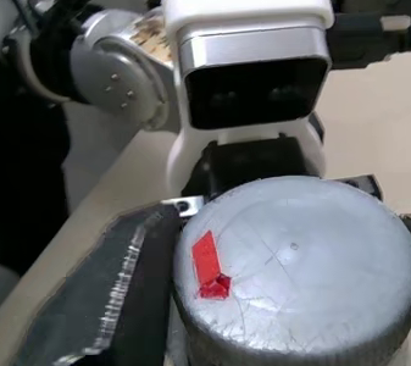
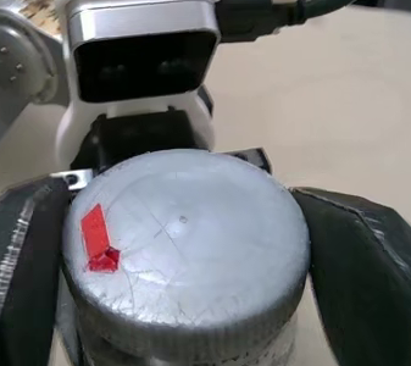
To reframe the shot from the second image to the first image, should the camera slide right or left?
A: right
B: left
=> B
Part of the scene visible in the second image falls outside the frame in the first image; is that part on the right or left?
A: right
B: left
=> A
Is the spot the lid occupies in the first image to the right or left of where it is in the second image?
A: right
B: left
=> A
